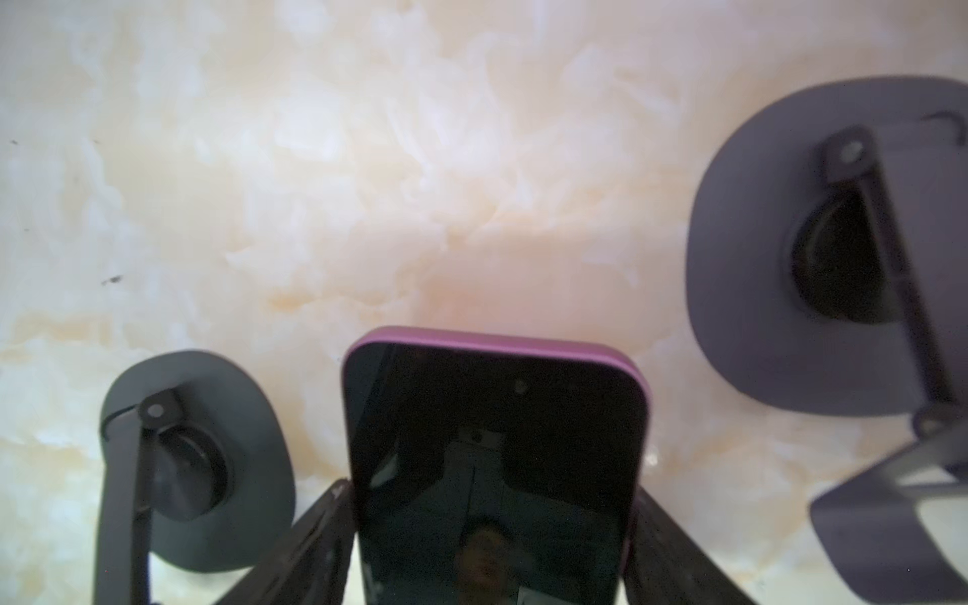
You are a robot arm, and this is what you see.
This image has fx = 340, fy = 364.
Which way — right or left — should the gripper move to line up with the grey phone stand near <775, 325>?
right
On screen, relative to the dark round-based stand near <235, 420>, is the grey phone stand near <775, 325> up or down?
up
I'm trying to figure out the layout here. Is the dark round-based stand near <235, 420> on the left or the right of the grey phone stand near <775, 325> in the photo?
left
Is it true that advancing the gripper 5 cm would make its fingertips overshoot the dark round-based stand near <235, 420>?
yes
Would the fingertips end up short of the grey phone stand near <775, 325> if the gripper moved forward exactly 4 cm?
no
